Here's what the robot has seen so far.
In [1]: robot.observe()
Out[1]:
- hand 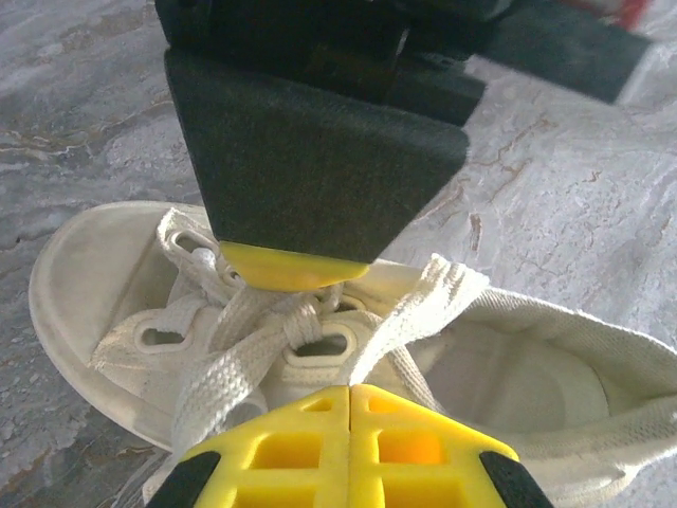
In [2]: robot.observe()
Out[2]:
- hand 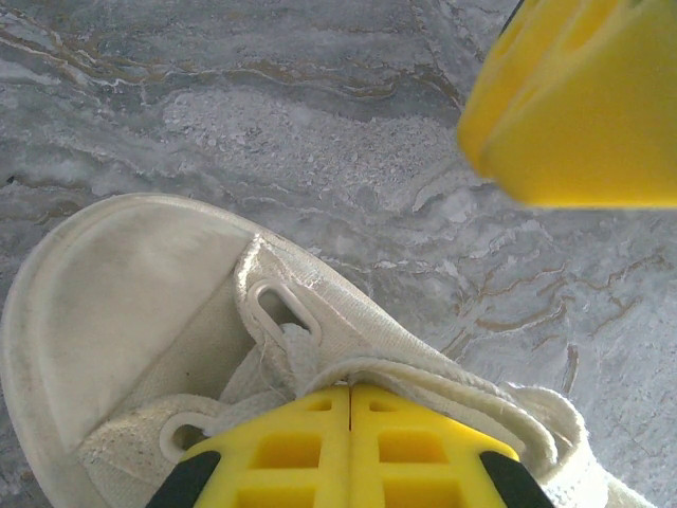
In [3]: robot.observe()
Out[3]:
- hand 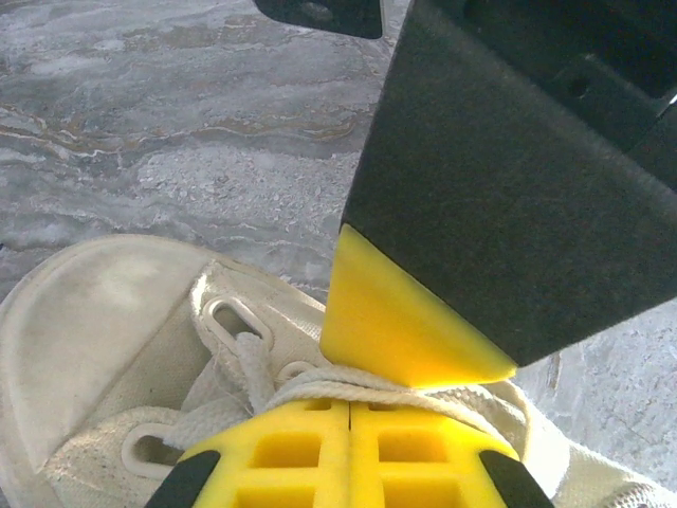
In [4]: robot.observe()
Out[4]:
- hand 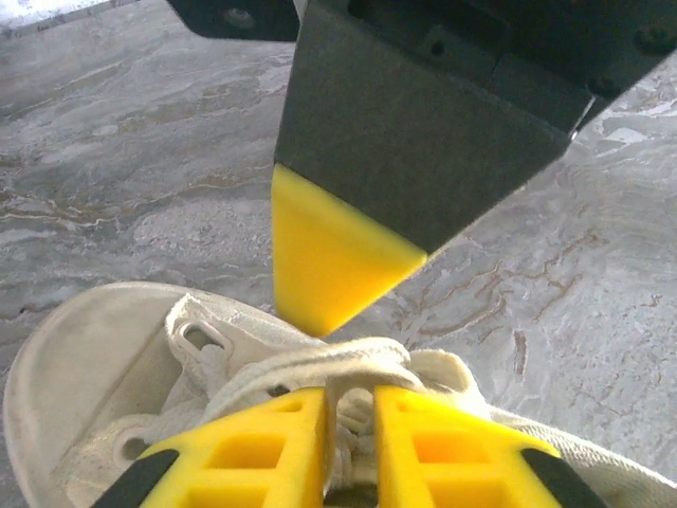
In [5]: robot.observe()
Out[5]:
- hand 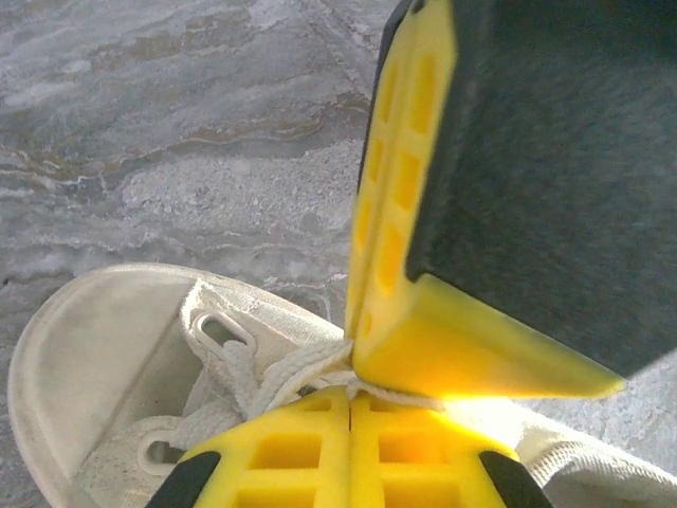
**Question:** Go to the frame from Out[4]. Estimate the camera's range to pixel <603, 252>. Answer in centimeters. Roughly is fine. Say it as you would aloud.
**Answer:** twenty-five centimetres

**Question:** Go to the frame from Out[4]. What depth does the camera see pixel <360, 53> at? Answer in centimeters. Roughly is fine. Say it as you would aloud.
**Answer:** eight centimetres

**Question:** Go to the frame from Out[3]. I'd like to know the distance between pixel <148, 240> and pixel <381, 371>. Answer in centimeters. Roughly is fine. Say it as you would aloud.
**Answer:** nine centimetres

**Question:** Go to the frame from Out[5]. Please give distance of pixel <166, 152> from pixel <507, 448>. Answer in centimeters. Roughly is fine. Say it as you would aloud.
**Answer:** twenty-three centimetres

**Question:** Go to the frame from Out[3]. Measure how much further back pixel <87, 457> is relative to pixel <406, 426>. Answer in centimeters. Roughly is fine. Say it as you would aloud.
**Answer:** three centimetres

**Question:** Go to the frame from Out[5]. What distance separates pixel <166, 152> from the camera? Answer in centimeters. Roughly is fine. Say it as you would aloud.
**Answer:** twenty-four centimetres

